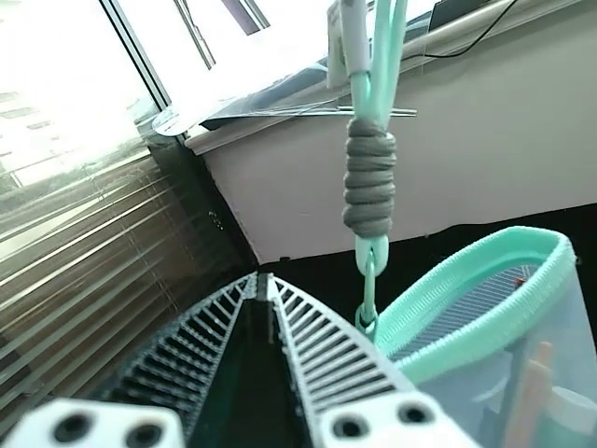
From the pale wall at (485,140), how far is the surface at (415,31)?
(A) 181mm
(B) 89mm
A

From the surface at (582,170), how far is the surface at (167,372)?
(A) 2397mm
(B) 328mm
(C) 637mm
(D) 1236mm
C

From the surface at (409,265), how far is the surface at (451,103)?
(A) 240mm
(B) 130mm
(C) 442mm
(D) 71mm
A

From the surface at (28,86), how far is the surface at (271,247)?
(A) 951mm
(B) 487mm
B

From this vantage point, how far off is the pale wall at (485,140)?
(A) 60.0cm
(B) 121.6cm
A

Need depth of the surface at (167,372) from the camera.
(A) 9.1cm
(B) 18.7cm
A

